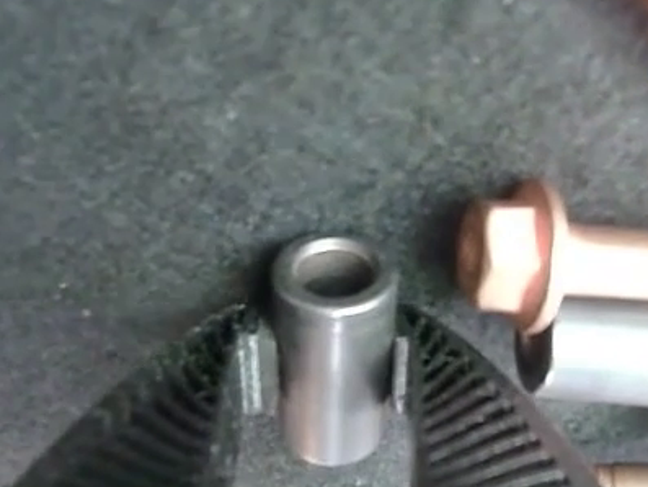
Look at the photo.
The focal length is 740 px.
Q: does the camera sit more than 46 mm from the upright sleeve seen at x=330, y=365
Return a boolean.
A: true
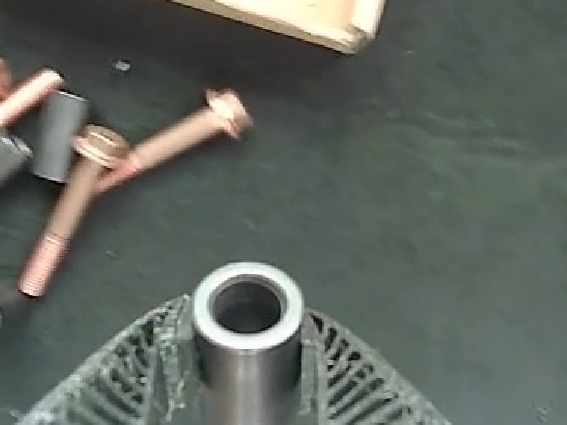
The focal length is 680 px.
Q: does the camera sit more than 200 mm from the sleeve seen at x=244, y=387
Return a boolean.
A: false
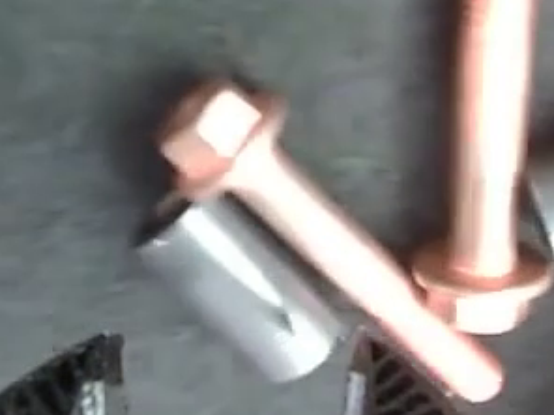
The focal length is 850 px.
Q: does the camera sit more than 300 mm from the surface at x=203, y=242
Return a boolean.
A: false
